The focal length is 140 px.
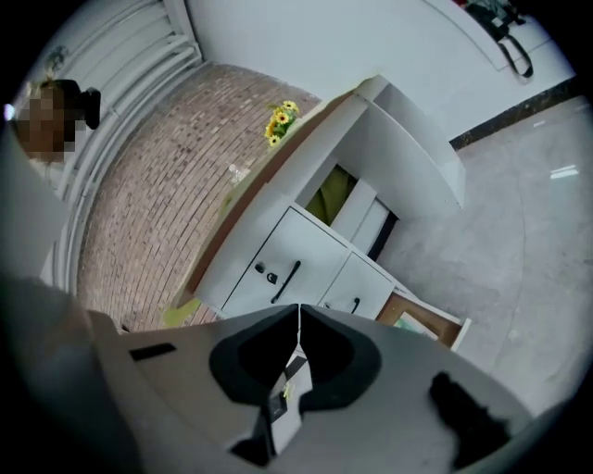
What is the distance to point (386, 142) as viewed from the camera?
1.554 feet

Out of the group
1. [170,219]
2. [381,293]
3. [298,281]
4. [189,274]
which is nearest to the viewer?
[189,274]

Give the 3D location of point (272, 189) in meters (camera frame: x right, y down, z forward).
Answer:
(-0.061, -0.114, 0.313)

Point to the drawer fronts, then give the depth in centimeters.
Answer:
[285, 280], 31.5 centimeters

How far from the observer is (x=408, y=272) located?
0.605 metres

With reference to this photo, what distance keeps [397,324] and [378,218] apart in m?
0.704

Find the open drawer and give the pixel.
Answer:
(422, 318)

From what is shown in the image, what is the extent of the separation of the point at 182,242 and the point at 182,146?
0.730 metres

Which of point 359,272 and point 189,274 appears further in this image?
point 359,272

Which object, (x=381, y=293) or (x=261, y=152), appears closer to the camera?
(x=381, y=293)

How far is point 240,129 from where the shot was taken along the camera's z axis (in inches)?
32.73

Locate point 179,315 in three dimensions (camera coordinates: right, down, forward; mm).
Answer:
(-261, 168, 226)

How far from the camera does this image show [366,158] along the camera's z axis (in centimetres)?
63.3

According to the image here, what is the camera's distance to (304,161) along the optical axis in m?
0.338

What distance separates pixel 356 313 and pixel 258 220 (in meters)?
0.350

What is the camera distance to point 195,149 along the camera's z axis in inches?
30.70

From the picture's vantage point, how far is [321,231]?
0.329 meters

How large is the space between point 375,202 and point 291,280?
875 millimetres

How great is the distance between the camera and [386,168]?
0.602 m
